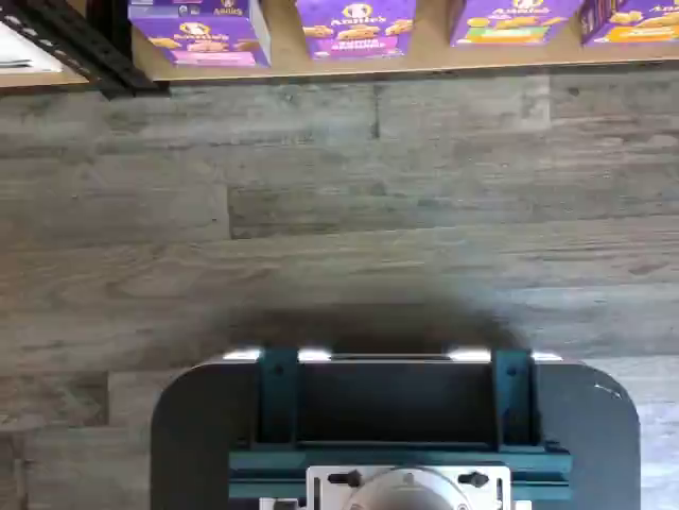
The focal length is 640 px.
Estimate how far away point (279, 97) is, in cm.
99.5
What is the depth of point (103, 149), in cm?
101.2
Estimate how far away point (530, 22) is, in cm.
87.3
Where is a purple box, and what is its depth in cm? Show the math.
Position in the image: (343, 29)
Opposite edges: (303, 29), (411, 29)
Span in pixels = 411 - 303 = 108 px
Actual span ~ 14.5 cm
Distance = focal length * actual span / span in pixels = 640 * 14.5 / 108 = 85.9 cm
